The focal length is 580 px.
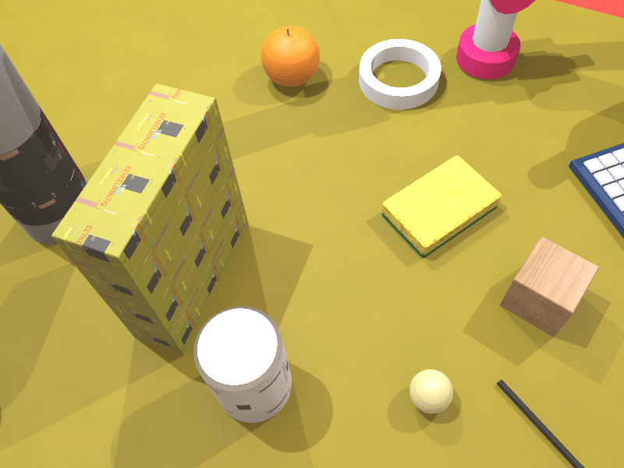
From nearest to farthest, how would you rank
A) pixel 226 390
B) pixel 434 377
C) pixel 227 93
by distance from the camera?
pixel 226 390 < pixel 434 377 < pixel 227 93

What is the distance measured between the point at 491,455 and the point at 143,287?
1.126 ft

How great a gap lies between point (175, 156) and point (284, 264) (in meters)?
0.22

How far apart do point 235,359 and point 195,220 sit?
5.26 inches

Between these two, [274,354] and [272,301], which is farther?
[272,301]

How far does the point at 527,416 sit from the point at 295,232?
30.4cm

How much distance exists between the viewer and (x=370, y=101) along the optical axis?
76.3 centimetres

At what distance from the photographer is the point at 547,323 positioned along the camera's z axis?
57.4 centimetres

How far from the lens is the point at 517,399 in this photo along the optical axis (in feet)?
1.80

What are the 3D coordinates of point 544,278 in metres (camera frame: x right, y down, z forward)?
(0.220, 0.043, 0.553)

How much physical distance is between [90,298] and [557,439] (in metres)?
0.49

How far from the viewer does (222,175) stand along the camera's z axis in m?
0.56

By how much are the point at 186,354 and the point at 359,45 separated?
1.602ft

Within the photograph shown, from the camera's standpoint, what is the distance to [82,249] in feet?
1.42

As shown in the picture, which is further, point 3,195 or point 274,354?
point 3,195

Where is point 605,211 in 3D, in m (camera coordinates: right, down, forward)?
(0.329, -0.025, 0.653)

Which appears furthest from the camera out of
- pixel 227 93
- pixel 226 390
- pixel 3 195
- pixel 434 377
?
pixel 227 93

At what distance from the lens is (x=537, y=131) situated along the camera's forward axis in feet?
2.38

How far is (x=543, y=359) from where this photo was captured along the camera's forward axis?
574 millimetres

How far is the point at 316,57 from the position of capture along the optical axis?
74.5cm

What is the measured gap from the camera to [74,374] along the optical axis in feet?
1.93

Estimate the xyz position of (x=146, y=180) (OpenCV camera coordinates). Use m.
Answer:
(-0.129, -0.042, 0.454)
